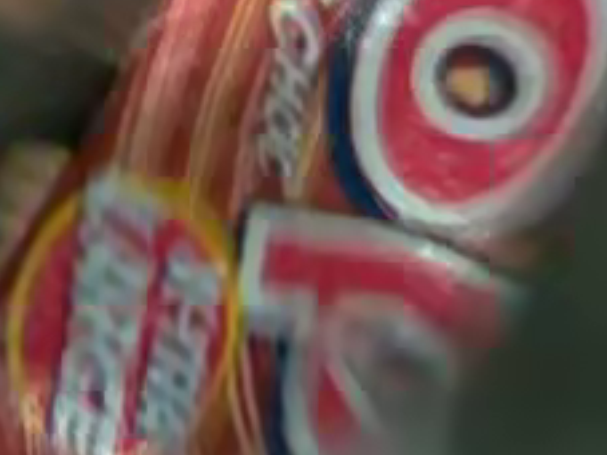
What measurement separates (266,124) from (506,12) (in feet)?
0.079

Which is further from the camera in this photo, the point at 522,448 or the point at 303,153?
the point at 522,448

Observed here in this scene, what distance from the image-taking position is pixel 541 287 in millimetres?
105

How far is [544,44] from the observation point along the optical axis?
0.087 m

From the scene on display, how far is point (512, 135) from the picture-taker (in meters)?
0.090

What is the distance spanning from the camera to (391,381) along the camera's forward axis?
0.320ft

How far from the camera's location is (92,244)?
0.084 meters

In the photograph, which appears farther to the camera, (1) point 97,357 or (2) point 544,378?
(2) point 544,378

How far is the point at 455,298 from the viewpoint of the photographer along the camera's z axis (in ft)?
0.315

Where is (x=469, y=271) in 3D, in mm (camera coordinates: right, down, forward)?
(17, 5, 95)

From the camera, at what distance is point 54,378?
86mm

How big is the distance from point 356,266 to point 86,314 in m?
0.028

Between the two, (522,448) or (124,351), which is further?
(522,448)

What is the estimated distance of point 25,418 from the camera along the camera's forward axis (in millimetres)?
86

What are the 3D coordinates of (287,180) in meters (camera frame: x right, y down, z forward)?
(-0.002, -0.005, 0.087)

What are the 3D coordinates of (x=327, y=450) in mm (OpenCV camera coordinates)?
(2, 25, 98)

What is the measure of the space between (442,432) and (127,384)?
4.0cm

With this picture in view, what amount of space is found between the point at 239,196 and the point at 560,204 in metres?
0.037

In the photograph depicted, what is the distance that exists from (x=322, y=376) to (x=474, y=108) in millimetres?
31

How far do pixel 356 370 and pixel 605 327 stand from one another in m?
0.030

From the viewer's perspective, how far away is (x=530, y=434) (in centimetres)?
10.7
